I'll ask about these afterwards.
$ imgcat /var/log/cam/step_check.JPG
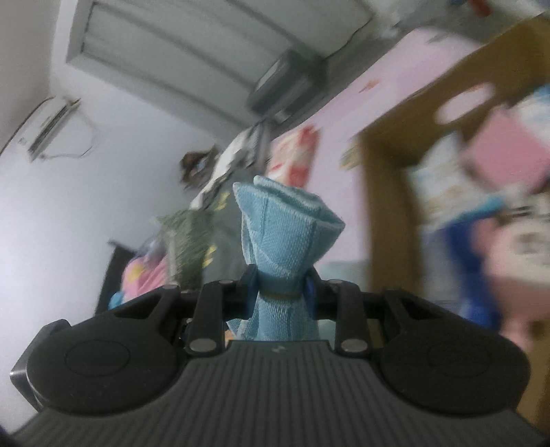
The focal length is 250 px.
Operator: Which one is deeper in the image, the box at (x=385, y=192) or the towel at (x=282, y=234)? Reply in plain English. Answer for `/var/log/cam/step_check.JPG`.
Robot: It would be the box.
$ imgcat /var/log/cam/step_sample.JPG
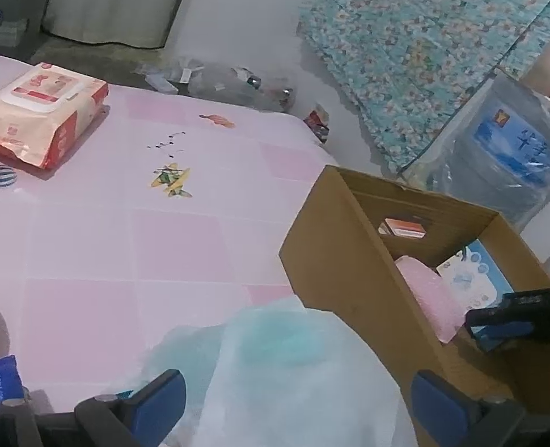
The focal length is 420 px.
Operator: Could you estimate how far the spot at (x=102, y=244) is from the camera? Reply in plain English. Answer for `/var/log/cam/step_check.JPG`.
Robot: It's roughly 214 cm from the lens.
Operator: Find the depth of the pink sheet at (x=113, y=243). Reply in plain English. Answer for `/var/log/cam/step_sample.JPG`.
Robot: Roughly 37 cm.
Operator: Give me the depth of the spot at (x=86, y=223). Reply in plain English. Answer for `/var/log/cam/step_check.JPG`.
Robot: It's roughly 211 cm from the lens.
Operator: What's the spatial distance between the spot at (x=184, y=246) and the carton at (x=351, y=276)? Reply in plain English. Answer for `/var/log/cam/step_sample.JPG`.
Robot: ~17 cm
